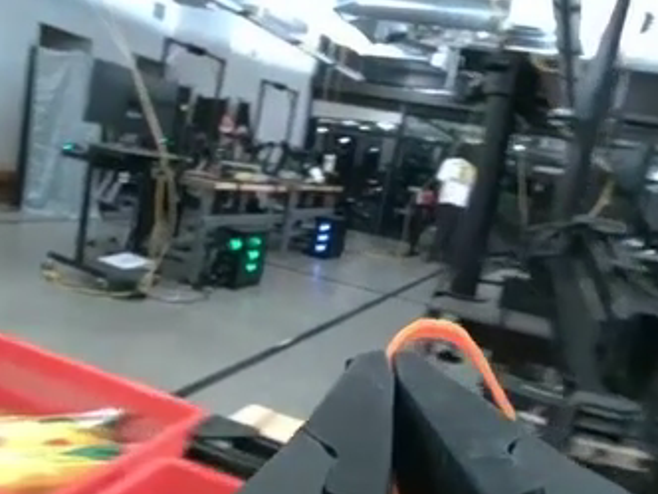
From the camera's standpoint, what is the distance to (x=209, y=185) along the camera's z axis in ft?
15.796

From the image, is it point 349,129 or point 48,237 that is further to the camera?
point 349,129

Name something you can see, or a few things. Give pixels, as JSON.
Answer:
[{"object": "band", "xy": [437, 328]}]

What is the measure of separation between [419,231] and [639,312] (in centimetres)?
585.0

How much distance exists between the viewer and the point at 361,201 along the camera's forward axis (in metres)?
5.949

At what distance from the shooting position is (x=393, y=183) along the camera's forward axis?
596.1 cm

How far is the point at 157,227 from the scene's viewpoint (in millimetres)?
4635

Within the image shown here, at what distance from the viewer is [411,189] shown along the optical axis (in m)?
5.963

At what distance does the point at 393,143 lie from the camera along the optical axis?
5.906 metres

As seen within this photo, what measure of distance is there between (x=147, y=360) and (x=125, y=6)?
3.712 meters

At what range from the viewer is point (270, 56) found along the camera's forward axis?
566.0cm

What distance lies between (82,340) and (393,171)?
3.443 metres

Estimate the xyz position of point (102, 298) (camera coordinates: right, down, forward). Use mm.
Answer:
(-1443, 329, 4070)

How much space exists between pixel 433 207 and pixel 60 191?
11.235 ft

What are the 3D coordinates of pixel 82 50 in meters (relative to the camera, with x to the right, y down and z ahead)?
(-2.155, -1.711, 5.617)

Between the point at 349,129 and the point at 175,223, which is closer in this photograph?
the point at 175,223

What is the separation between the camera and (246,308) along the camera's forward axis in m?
4.463

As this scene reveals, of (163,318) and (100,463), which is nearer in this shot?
(100,463)
